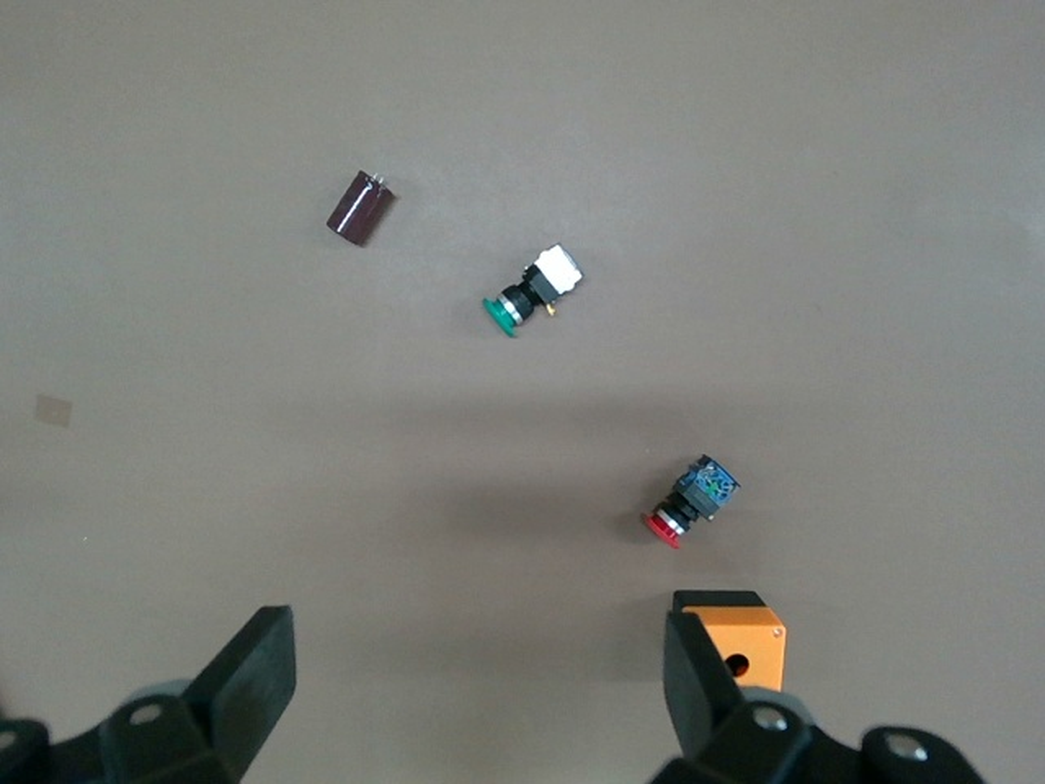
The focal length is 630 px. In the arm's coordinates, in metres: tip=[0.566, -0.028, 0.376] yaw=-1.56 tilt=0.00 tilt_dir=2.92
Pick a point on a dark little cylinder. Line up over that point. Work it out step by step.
Dark little cylinder: at (368, 200)
Where the gripper would land: (510, 411)
Offset right in the picture ≈ -0.107 m
Offset up in the picture ≈ 0.172 m
Picture right, in the arm's axes = (cos(yaw), sin(yaw)) = (cos(-1.56), sin(-1.56)) = (0.011, -1.000)
Picture up, in the arm's axes = (-sin(yaw), cos(yaw)) = (1.000, 0.011)
Move = offset right * picture right + offset up * picture up = -0.107 * (0.011, -1.000) + 0.172 * (1.000, 0.011) = (0.171, 0.109) m
Goal = tip + move = (0.566, -0.028) + (0.171, 0.109) = (0.737, 0.081) m
Length of the move = sqrt(0.171^2 + 0.109^2) = 0.203 m
Lined up before the move (within 0.02 m)? 0.203 >= 0.02, so no
